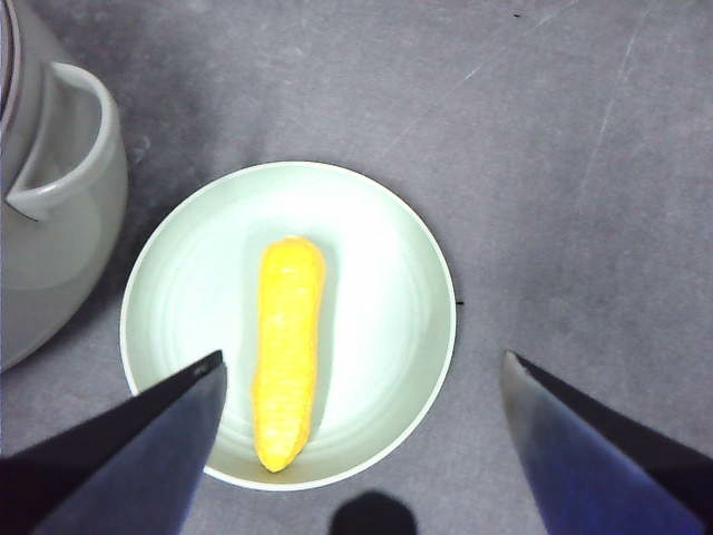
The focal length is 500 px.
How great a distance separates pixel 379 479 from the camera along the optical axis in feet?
0.990

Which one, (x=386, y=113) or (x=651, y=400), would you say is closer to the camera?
(x=651, y=400)

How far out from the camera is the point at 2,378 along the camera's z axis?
1.010ft

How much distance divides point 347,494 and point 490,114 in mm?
282

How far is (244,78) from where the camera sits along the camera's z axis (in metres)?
0.378

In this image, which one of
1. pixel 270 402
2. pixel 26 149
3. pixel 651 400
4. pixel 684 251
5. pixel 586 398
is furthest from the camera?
pixel 684 251

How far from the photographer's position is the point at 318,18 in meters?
0.397

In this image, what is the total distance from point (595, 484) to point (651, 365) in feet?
0.915

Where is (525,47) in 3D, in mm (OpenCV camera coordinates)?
(126, -172, 397)

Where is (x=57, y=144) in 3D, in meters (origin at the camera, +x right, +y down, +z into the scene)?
(-0.142, -0.056, 0.233)

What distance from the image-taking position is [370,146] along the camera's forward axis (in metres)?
0.366

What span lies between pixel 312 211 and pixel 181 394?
24.6cm

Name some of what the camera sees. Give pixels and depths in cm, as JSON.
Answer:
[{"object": "corn", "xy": [286, 350], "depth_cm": 28.4}, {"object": "plate", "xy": [390, 323], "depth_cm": 32.4}]

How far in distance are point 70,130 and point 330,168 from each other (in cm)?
14.7

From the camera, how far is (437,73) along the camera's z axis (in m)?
0.387

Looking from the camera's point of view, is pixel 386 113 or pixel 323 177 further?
pixel 386 113

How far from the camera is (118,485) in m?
0.081

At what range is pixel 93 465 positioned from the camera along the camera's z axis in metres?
0.076
